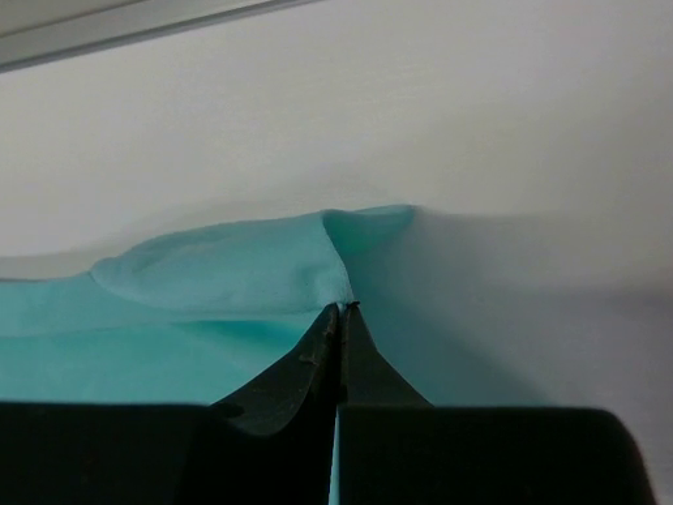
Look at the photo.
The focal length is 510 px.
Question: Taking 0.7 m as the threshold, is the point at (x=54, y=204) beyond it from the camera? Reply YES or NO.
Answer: NO.

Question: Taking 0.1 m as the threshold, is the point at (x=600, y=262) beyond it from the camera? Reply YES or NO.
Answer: YES.

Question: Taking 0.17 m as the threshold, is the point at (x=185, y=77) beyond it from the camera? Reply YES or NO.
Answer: YES.

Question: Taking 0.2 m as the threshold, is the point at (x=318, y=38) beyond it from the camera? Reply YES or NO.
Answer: YES.

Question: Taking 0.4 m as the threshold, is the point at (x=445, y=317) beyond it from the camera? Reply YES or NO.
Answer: NO.

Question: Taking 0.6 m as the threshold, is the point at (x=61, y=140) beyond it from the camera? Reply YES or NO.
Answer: NO.

